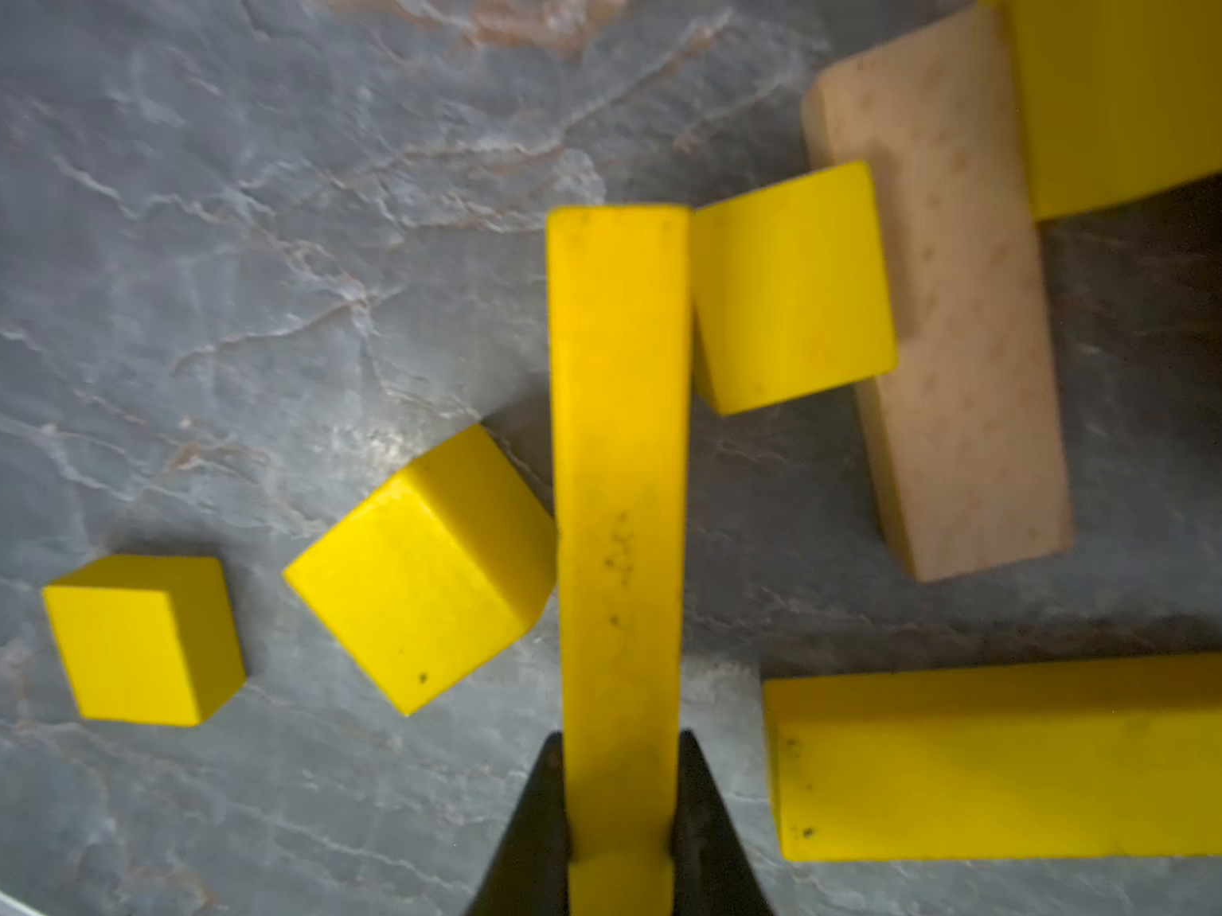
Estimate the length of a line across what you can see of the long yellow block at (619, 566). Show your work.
True size: about 1.5 cm
Edges: (559, 567), (683, 565)
Size in pixels = sqrt((683 - 559)^2 + (567 - 565)^2) = 124 px
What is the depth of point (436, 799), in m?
0.131
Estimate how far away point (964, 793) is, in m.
0.098
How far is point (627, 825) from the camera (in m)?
0.076
